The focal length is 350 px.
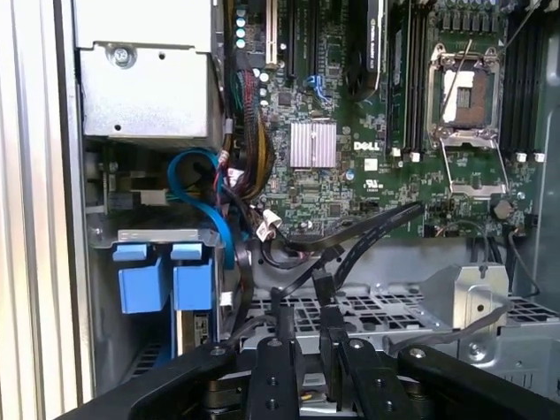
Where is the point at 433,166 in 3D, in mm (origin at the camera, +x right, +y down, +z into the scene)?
(156, -44, 355)

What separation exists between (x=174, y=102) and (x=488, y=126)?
12.62 inches

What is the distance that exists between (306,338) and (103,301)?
149mm

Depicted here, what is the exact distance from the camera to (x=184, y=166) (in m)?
0.264

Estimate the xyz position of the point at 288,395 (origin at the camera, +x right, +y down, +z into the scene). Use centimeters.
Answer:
(0.2, 4.6, 8.5)

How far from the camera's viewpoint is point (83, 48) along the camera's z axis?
0.173 m

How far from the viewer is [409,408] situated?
0.081 metres

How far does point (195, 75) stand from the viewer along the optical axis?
18.1 cm

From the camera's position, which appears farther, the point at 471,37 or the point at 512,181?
the point at 512,181

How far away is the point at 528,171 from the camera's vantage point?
36.8cm

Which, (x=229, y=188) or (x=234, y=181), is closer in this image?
(x=229, y=188)

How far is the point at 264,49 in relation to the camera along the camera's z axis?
1.044ft

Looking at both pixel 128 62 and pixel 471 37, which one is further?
pixel 471 37

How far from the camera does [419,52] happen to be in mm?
332

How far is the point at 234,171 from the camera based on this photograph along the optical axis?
0.971 feet

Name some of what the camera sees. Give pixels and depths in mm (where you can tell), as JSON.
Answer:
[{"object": "perforated cage", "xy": [411, 310], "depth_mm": 325}, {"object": "disk wire", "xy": [321, 287]}]

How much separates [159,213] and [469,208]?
0.307 m

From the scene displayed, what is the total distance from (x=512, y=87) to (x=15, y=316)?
44.9 cm
